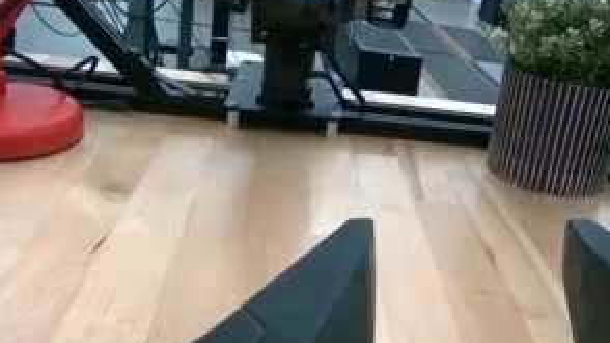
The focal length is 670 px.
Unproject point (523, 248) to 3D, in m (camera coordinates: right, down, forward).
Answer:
(0.183, 0.064, 0.543)

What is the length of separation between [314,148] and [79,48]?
0.29 metres

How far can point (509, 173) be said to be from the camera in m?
0.68

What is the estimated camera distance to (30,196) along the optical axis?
1.801ft

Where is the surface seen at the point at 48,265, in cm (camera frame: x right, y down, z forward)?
(-16.1, 5.9, 46.2)

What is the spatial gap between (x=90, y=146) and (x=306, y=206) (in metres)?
0.22

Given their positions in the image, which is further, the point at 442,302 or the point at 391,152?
the point at 391,152

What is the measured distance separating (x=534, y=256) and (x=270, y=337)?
0.51m

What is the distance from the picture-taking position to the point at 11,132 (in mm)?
603

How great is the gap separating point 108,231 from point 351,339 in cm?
44.9

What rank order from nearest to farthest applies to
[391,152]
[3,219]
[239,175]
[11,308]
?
1. [11,308]
2. [3,219]
3. [239,175]
4. [391,152]

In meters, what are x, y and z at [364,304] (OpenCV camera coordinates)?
(0.008, 0.018, 0.089)

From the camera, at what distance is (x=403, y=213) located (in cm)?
58.4

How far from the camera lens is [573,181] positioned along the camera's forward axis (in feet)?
2.13

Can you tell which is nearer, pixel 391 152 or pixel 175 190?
pixel 175 190

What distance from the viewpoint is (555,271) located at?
51.0 cm

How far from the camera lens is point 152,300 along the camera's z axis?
434 millimetres

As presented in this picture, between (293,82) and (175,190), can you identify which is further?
(293,82)

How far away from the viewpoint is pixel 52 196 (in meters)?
0.55

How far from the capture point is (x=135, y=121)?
722mm

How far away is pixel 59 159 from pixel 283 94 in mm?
250

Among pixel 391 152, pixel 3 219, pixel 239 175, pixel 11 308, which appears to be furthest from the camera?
pixel 391 152

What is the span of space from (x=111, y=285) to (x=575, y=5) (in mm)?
463
